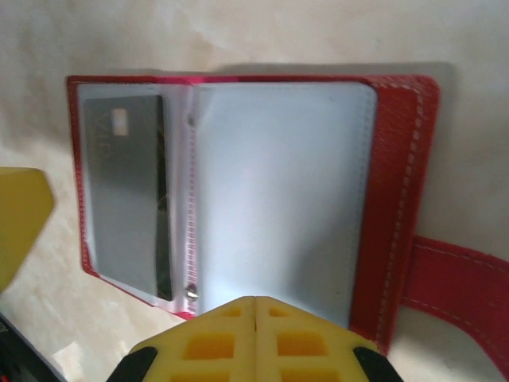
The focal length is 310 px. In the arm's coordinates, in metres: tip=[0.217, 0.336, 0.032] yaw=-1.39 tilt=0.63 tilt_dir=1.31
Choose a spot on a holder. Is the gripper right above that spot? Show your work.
Holder: pixel (398, 159)
Spot straight below the gripper: (284, 288)
Offset right in the picture ~ 0.033 m
Offset up in the picture ~ 0.046 m
Picture right, in the arm's axes = (cos(yaw), sin(yaw)) = (cos(-1.39), sin(-1.39)) = (0.180, -0.984)
Picture up, in the arm's axes = (-sin(yaw), cos(yaw)) = (0.984, 0.180)
Move = offset right * picture right + offset up * picture up = 0.033 * (0.180, -0.984) + 0.046 * (0.984, 0.180) = (0.051, -0.024) m
New position = tip + move = (0.217, 0.336) + (0.051, -0.024) = (0.268, 0.312) m
Length of the move = sqrt(0.051**2 + (-0.024)**2) = 0.056 m
Lined up (within 0.02 m)? 0.056 >= 0.02, so no
